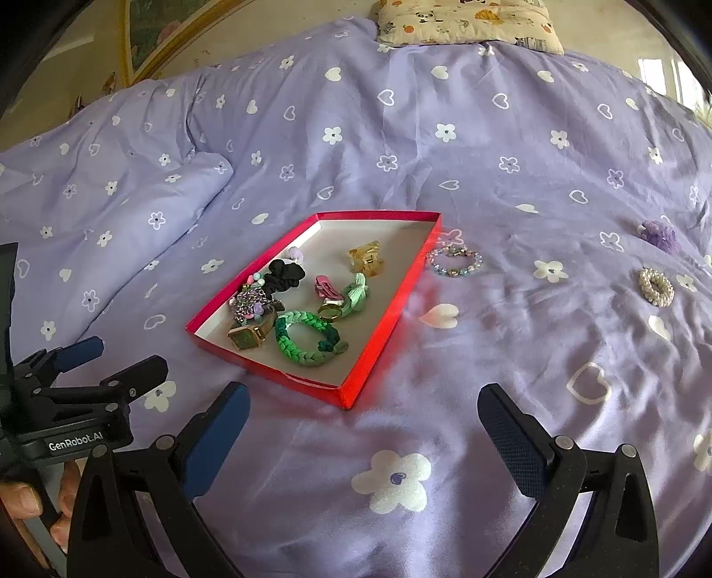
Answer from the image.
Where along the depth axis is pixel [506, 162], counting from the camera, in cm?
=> 42.3
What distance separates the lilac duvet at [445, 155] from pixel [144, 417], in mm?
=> 619
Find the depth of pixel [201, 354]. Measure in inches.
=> 9.9
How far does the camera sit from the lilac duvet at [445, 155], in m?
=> 0.466
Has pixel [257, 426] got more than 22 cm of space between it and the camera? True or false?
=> false
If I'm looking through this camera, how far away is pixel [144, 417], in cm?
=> 18.6
